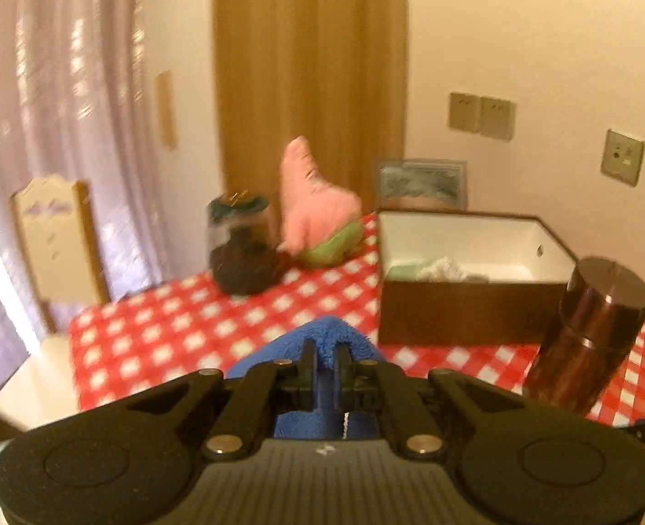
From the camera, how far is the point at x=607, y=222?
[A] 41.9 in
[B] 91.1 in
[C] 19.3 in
[C] 19.3 in
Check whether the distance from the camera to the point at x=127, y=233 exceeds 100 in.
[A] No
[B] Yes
[A] No
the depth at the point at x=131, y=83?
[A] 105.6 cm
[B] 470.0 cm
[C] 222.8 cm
[A] 105.6 cm
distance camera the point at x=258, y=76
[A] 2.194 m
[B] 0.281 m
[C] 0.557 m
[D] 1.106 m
[C] 0.557 m
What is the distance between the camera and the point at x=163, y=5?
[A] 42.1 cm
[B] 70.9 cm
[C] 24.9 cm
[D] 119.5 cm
[B] 70.9 cm
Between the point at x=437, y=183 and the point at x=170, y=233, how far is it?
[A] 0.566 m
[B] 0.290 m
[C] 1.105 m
[C] 1.105 m
